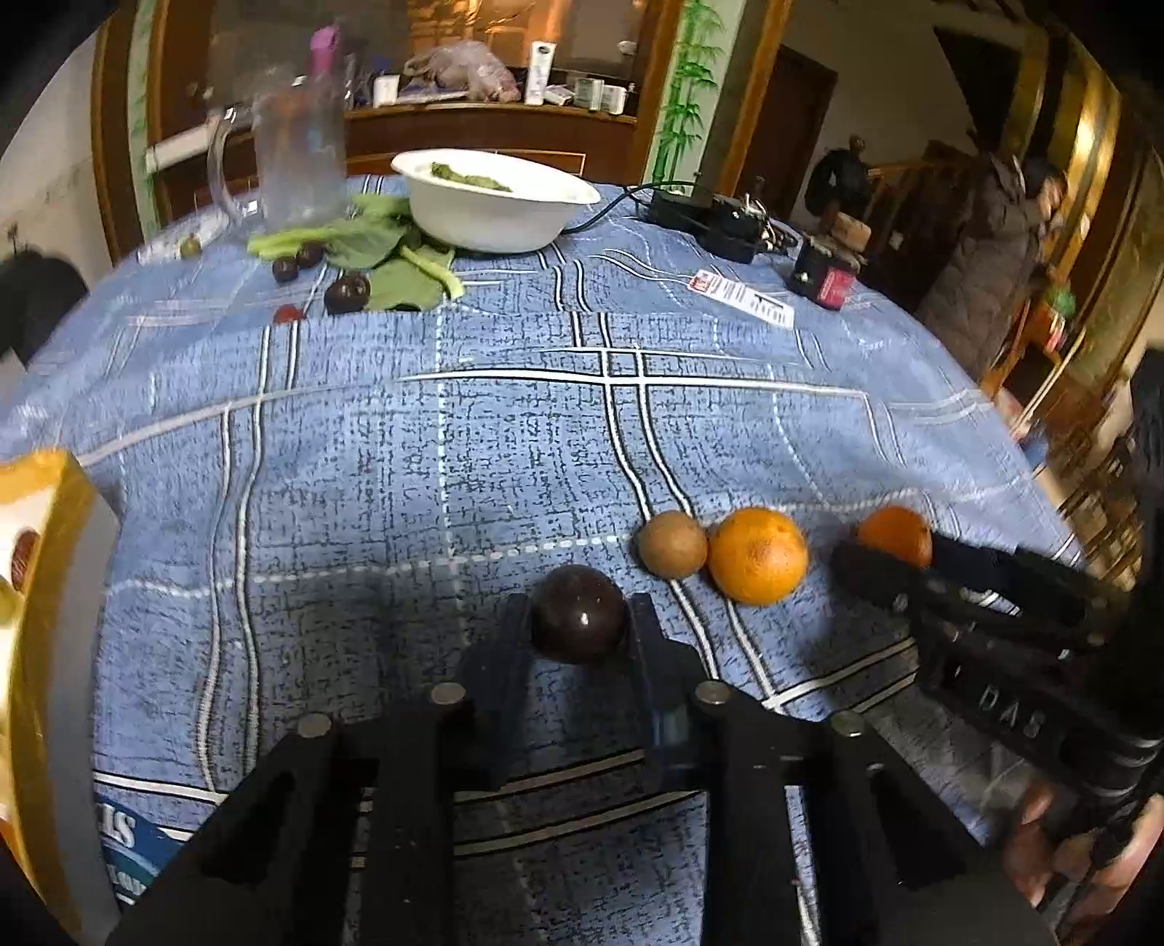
If the image were rotated by four quarter turns, would the orange seen at x=759, y=555 sit on the right or left?
[a] right
[b] left
a
Copying the photo's arrangement of the dark purple round fruit seen at x=579, y=613 and the orange seen at x=759, y=555 onto a shelf, which side would the dark purple round fruit seen at x=579, y=613 occupy, left or right?
[a] right
[b] left
b
